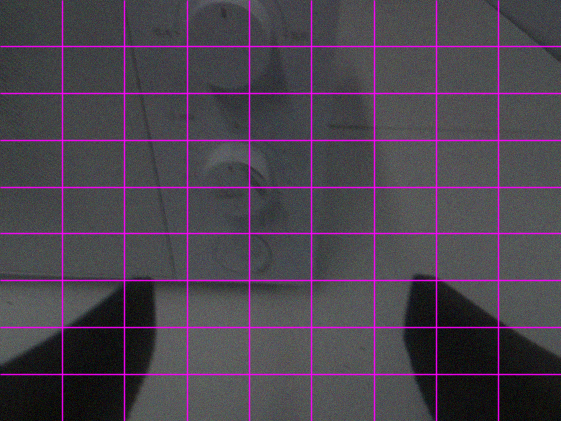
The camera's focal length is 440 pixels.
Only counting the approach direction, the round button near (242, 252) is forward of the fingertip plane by 0.14 m.
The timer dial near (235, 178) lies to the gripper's left.
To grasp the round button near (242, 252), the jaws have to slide left.
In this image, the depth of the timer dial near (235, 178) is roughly 0.22 m.
